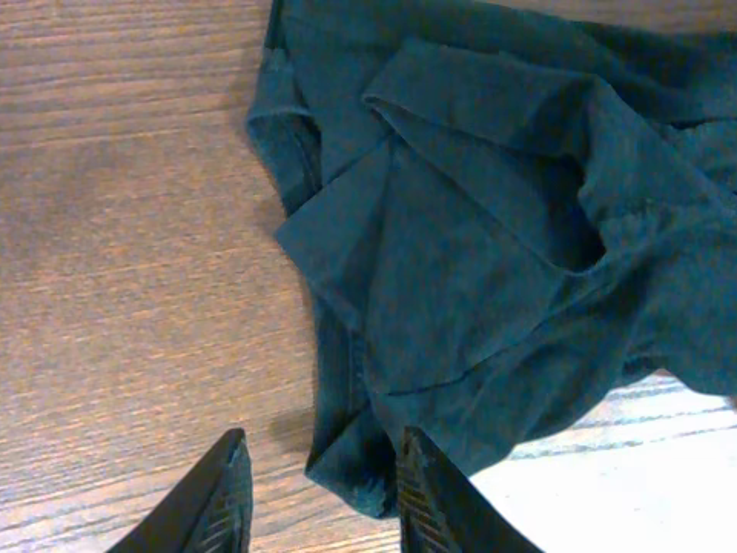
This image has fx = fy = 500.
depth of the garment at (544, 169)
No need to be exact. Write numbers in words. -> twenty centimetres
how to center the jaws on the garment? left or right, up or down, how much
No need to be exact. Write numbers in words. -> right nine centimetres and up two centimetres
